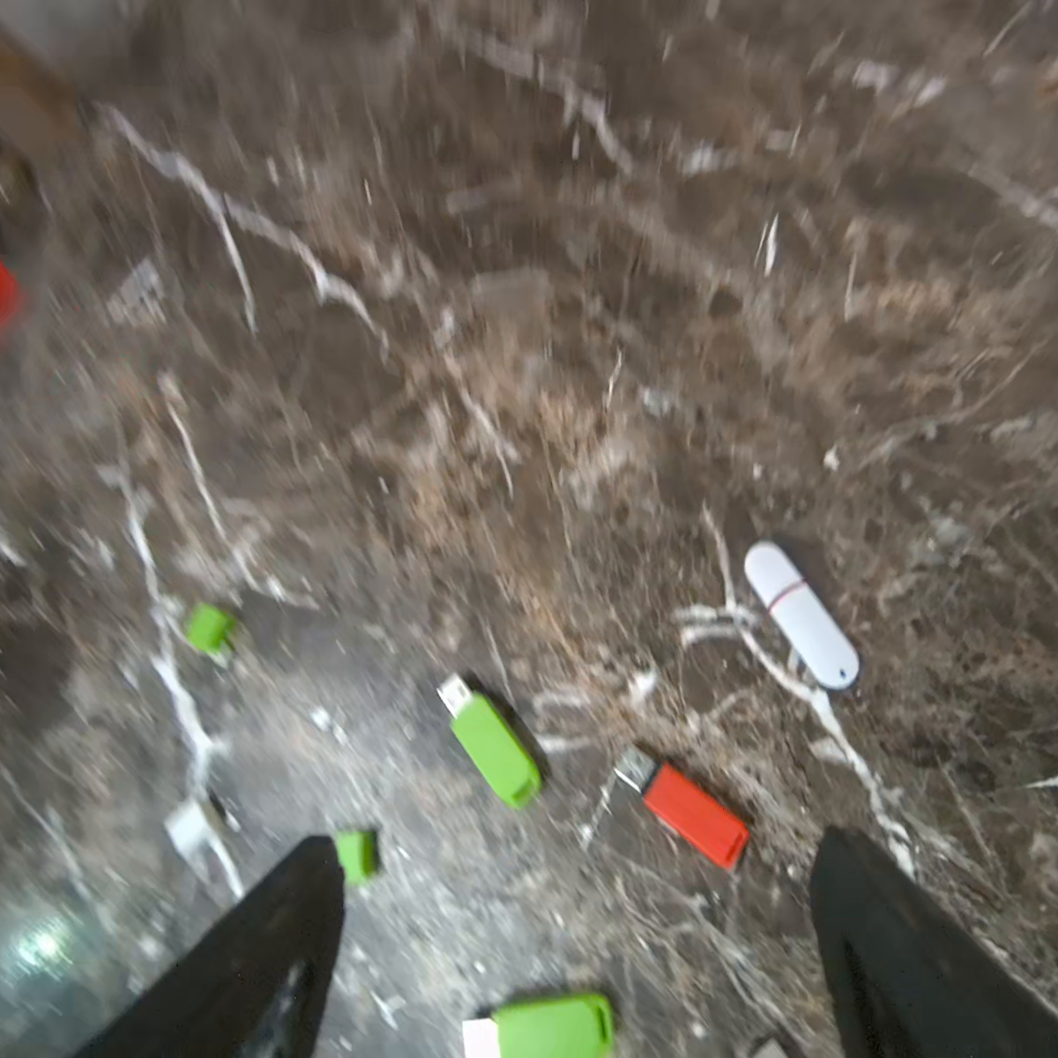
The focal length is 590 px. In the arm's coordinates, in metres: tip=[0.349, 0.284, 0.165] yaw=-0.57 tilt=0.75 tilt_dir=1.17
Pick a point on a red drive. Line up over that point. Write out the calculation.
Red drive: at (681, 802)
Spot straight below the gripper: (645, 770)
Error right in the image ≈ 0.014 m
Error up in the image ≈ -0.010 m
Image right, in the arm's axes = (cos(yaw), sin(yaw)) = (cos(-0.57), sin(-0.57)) = (0.842, -0.540)
Image up, in the arm's axes = (-sin(yaw), cos(yaw)) = (0.540, 0.842)
Move = error right · image right + error up · image up = 0.014 · (0.842, -0.540) + (-0.010) · (0.540, 0.842) = (0.006, -0.016) m
New position = tip + move = (0.349, 0.284) + (0.006, -0.016) = (0.355, 0.268) m
Distance to move = √(0.006² + (-0.016)²) = 0.017 m
Lined up before moving (within 0.02 m)? 0.017 < 0.02, so yes
